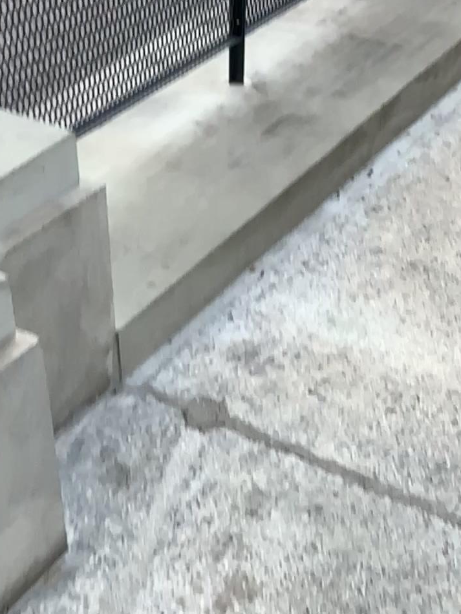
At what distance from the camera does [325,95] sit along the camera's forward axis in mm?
3142

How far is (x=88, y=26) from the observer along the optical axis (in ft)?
8.05

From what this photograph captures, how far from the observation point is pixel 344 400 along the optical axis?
220 cm

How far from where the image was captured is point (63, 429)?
2077 mm

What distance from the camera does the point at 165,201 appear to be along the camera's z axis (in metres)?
2.61

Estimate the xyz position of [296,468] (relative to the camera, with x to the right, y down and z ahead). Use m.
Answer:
(0.13, 0.32, 2.02)

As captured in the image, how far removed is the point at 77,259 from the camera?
195 cm

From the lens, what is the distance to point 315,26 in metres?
3.58

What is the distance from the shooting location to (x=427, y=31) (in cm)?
359

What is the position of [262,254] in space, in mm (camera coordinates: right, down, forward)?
(79, -128, 2600)

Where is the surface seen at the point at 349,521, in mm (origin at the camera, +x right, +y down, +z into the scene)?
(222, 398, 1907)

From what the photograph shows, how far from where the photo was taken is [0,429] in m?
1.53
